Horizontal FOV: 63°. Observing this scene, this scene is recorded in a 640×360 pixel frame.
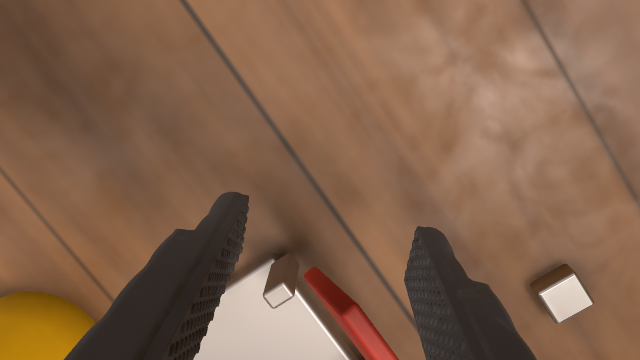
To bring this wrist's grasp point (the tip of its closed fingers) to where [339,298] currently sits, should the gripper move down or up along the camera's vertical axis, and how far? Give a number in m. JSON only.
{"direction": "down", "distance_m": 0.023}

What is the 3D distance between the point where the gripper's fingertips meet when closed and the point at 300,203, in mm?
89

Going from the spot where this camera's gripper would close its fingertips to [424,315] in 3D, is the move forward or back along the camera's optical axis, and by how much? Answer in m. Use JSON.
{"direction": "back", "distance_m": 0.039}

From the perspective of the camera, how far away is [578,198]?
28.8 cm

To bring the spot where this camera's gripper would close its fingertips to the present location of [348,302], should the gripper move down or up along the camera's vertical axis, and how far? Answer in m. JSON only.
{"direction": "down", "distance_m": 0.022}

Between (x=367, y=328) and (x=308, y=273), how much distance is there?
6.0cm

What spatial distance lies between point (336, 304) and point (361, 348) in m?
0.03

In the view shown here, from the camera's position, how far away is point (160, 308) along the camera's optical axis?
0.12 metres

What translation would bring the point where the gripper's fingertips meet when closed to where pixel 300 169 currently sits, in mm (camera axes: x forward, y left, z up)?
(82, 14, 29)

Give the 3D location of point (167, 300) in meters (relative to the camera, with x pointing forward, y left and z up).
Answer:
(0.118, 0.034, -0.027)

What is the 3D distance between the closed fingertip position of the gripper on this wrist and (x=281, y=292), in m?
0.06

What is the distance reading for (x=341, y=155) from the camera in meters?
0.29

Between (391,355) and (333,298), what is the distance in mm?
30

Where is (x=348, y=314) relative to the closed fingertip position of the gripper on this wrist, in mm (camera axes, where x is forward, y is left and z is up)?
(-16, -7, -26)

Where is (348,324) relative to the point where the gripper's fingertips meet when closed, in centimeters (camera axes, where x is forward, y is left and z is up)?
(-1.6, -0.7, -3.0)

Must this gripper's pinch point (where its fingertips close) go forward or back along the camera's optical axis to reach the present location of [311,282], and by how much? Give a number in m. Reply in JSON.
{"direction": "forward", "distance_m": 0.029}

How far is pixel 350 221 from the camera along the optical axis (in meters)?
0.30

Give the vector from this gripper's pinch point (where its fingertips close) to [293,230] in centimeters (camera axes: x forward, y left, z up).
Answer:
(9.1, 1.8, -0.6)

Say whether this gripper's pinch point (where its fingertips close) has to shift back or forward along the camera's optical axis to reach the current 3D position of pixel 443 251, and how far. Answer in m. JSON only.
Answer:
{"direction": "back", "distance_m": 0.026}

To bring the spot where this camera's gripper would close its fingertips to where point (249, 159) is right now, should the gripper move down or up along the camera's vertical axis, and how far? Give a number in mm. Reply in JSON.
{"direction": "up", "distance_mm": 34}
